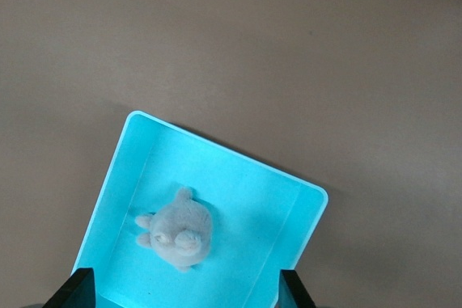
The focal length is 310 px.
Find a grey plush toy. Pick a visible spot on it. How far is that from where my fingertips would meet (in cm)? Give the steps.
Where the fingertips would meet: pixel (186, 287), depth: about 16.4 cm
Grey plush toy: pixel (181, 226), depth: about 39.5 cm
Ahead = object depth - fingertip depth = 39.5 - 16.4 = 23.1 cm
Right of the fingertips: about -2.1 cm
Down from the fingertips: about 1.0 cm
Straight-line distance = sqrt(ahead^2 + right^2 + down^2) = sqrt(23.1^2 + (-2.1)^2 + 1.0^2) = 23.2 cm
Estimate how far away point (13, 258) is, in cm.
51.5
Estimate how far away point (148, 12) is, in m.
0.433
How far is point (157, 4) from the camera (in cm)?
43.0
